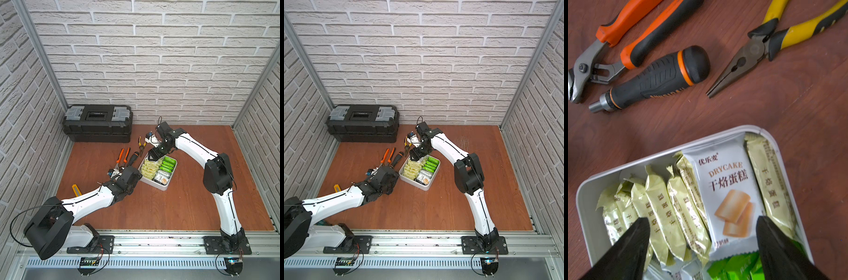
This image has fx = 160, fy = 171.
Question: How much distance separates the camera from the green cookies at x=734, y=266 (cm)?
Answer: As far as I can tell, the green cookies at x=734, y=266 are 13.2 centimeters from the camera.

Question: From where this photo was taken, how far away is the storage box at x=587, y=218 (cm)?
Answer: The camera is separated from the storage box at x=587, y=218 by 16.2 centimeters.

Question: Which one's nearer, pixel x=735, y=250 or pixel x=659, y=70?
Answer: Between pixel x=735, y=250 and pixel x=659, y=70, the one closer to the camera is pixel x=735, y=250.

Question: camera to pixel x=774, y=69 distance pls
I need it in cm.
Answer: The z-distance from the camera to pixel x=774, y=69 is 15.6 centimeters.

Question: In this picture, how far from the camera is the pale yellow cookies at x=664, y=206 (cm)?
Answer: From where the picture was taken, the pale yellow cookies at x=664, y=206 are about 14.5 centimeters away.

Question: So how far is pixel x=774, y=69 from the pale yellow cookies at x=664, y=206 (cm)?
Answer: As the crow flies, pixel x=774, y=69 to the pale yellow cookies at x=664, y=206 is 16.2 centimeters.

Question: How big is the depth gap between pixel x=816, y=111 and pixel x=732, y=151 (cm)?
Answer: Measured from the camera, pixel x=816, y=111 sits behind pixel x=732, y=151 by 2.6 centimeters.

